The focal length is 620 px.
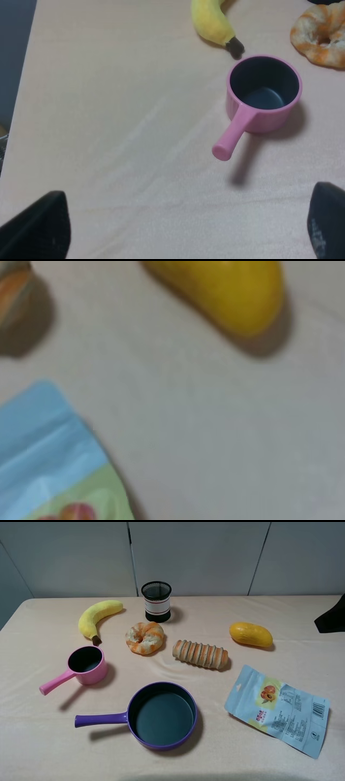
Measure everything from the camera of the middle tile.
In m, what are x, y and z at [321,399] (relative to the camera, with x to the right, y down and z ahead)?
(0.091, 0.006, 0.385)

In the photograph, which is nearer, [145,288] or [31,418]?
[31,418]

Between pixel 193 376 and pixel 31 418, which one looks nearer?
pixel 31 418

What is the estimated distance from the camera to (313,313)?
39.8 centimetres

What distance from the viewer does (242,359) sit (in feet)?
1.265

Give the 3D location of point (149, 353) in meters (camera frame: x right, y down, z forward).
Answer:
(-0.014, -0.023, 0.380)

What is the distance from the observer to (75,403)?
0.367m

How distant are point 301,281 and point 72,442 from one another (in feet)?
0.590

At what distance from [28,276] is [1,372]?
6.0cm

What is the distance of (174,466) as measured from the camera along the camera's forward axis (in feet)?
1.198

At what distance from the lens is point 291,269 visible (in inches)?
15.91

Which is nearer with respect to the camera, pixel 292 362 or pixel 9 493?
pixel 9 493

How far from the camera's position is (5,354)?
370 millimetres

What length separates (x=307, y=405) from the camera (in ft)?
1.256

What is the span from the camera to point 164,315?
0.387m

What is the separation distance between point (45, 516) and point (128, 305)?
139 millimetres

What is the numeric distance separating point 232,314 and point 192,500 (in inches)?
4.31

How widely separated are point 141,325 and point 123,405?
5.2cm

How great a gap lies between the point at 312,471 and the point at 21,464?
170 millimetres

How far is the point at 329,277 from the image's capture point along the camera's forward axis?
40.6 cm

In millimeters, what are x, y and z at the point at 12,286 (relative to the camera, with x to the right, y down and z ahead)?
(-88, -57, 344)
